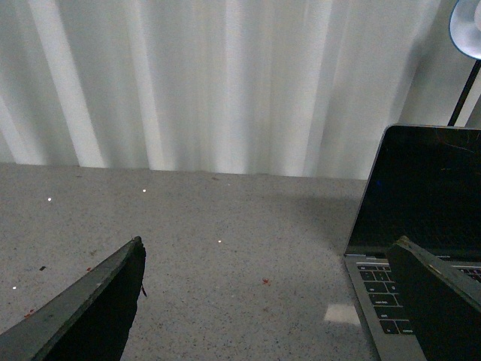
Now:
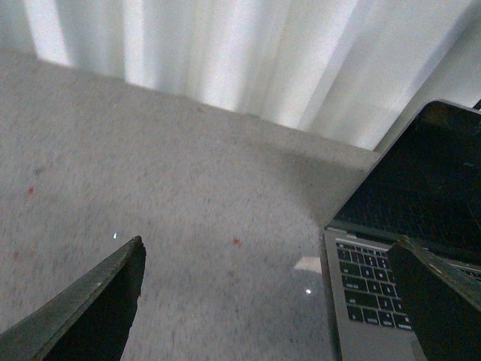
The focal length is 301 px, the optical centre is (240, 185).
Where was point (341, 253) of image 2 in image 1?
[364, 274]
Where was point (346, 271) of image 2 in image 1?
[372, 289]
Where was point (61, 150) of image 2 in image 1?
[107, 233]
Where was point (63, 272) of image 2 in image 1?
hidden
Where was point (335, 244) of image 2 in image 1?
[357, 267]
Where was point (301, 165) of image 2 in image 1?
[312, 206]
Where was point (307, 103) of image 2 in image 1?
[305, 152]
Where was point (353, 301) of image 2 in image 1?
[385, 316]
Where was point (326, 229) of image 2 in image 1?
[345, 256]
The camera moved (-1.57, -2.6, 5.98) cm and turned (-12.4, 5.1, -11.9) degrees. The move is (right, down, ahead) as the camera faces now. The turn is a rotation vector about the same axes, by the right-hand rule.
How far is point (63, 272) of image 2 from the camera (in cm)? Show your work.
In image 1: hidden, so can't triangulate
Depth ≈ 28.0 cm
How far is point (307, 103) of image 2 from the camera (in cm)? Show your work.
In image 1: (305, 152)
Lens distortion: small
Without the rotation = (305, 152) rotated by (12.4, -5.1, 11.9) degrees = (292, 97)
Parallax in x = 292 − 307 = -15 px
Pixels from centre = 292 − 240 = 52 px
Depth = (focal length × move right − pixels from centre × move ahead) ÷ parallax = (301 × (-1.57) − 52 × 5.98) ÷ (-15) = (-472.57 − 310.96) ÷ (-15) = -783.53 ÷ (-15) = 52.2 cm
